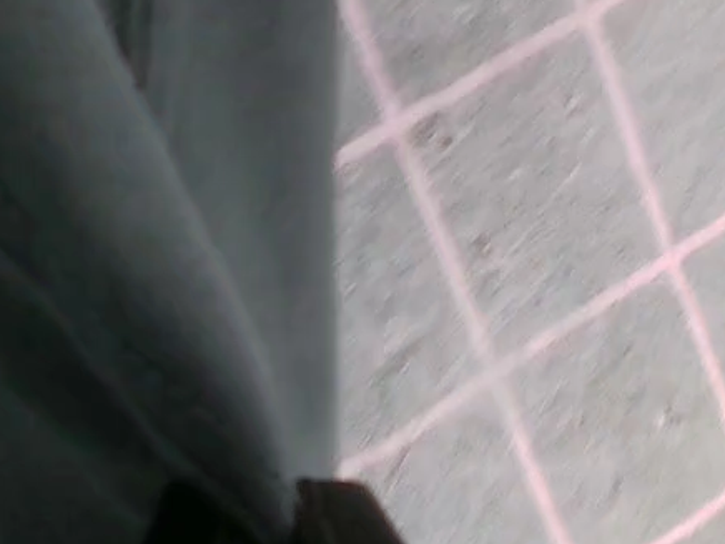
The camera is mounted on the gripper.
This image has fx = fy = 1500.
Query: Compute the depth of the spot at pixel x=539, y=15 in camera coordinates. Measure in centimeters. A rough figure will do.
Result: 26
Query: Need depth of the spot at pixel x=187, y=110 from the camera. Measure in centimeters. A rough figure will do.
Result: 22
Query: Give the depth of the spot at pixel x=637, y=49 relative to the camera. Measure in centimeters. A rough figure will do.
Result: 27
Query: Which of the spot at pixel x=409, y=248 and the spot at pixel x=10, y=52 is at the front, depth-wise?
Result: spot at pixel x=10, y=52
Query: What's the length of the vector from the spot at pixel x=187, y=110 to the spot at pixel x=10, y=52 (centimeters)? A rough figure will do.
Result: 4
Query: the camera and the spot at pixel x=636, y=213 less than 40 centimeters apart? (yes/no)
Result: Yes
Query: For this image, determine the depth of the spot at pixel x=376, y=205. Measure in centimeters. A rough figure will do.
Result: 25
